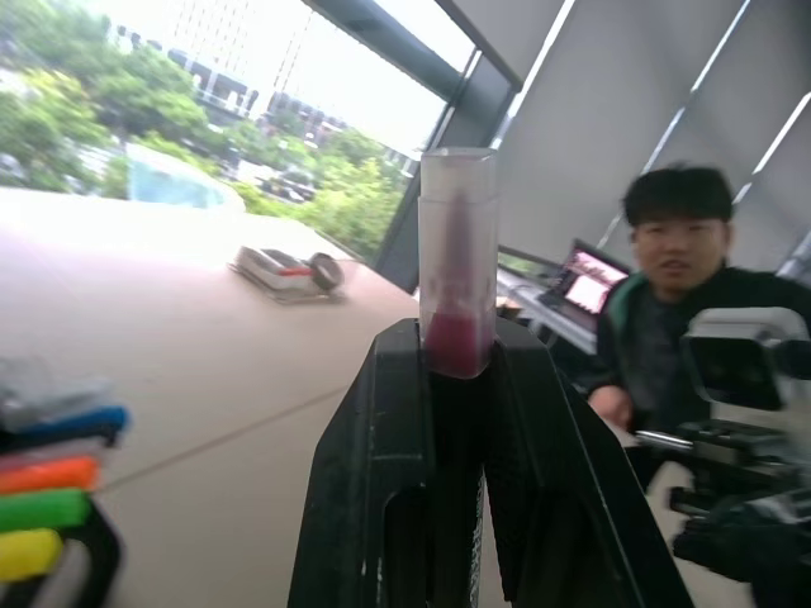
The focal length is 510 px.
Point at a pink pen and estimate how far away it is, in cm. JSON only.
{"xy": [469, 300], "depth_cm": 7.3}
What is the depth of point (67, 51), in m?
0.92
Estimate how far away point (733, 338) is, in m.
0.23
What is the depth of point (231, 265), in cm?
58.1
